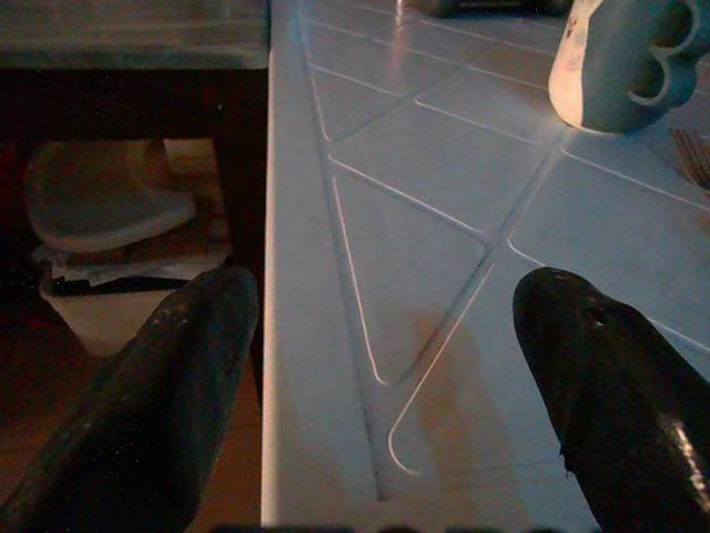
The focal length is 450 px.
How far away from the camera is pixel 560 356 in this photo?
79 mm

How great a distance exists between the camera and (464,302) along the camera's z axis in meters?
0.16

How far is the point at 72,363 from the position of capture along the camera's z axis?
86.0 cm

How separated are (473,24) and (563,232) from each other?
1.114ft

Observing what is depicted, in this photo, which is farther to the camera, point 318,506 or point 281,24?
point 281,24

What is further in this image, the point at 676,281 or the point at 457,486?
the point at 676,281

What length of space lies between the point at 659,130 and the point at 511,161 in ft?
0.40

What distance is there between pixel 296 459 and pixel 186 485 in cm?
4.8

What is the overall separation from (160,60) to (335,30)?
0.15m

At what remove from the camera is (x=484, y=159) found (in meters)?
0.24

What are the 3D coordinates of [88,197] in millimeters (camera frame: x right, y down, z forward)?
(-507, -128, 841)

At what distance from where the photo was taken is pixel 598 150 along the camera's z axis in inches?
10.14

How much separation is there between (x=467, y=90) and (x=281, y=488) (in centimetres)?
28.3

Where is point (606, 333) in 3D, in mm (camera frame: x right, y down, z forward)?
(39, 11, 70)

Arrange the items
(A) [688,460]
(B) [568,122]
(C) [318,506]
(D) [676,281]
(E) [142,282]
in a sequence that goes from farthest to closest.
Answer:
(E) [142,282] → (B) [568,122] → (D) [676,281] → (C) [318,506] → (A) [688,460]

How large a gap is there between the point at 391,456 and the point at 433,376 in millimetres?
28

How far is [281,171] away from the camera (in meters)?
0.21

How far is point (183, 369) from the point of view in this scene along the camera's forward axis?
0.216ft

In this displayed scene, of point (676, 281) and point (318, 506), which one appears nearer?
point (318, 506)

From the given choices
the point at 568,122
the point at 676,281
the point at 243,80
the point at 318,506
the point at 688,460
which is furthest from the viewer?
the point at 243,80

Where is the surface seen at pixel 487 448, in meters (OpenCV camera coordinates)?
(0.034, 0.048, 0.117)

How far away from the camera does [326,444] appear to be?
115mm

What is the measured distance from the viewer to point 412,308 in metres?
0.15
